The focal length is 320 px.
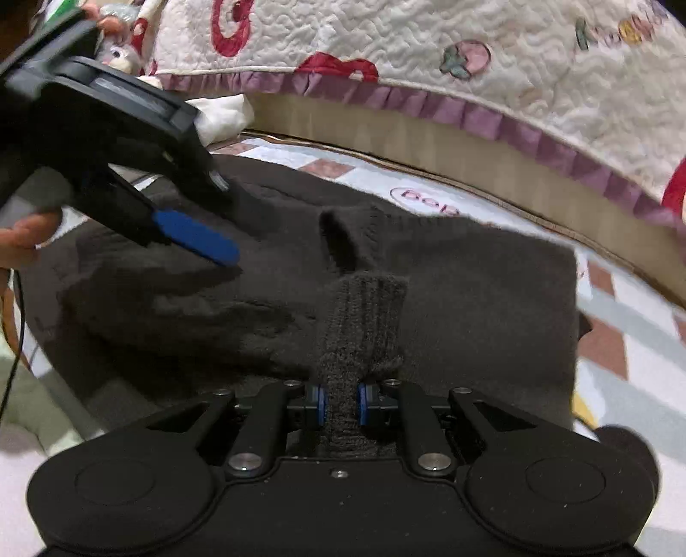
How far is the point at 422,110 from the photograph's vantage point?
0.396m

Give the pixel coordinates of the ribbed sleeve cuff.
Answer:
(360,313)

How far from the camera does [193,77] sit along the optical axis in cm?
55.7

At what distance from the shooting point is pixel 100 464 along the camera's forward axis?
0.044m

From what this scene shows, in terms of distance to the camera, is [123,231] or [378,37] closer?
[123,231]

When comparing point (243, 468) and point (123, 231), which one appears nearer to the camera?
point (243, 468)

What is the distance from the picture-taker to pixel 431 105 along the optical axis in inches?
15.05

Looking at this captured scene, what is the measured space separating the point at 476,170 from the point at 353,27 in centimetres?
29.2

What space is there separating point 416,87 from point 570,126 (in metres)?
0.223

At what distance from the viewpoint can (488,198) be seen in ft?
1.286

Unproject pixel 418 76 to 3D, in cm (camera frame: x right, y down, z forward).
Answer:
(11.5, -30.6, 36.5)

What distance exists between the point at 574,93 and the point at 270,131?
0.528m

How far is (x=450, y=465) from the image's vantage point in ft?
0.174

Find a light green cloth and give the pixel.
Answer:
(26, 399)

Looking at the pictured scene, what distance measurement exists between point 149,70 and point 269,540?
0.932 meters

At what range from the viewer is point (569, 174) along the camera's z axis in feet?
1.052

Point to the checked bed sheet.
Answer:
(622, 334)

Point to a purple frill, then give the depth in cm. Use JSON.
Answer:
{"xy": [483, 121], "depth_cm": 35.3}

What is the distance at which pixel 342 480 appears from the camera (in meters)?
0.052

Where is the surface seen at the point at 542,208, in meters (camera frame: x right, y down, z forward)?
(0.291, -0.119, 0.374)

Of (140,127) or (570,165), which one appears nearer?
(140,127)
